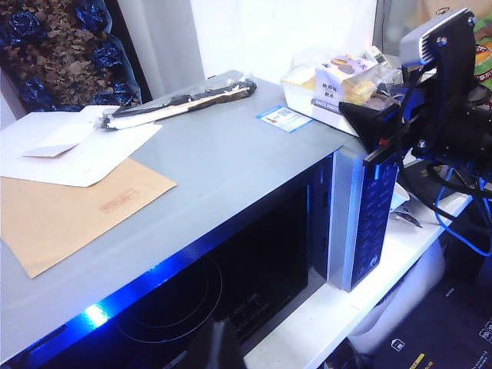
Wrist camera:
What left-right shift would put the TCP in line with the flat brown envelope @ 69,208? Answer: Close to 0.166 metres left.
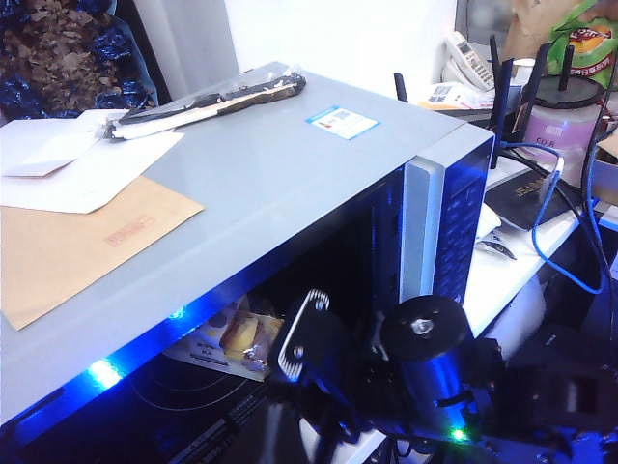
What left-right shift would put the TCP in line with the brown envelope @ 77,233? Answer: Close to 0.171 metres left.
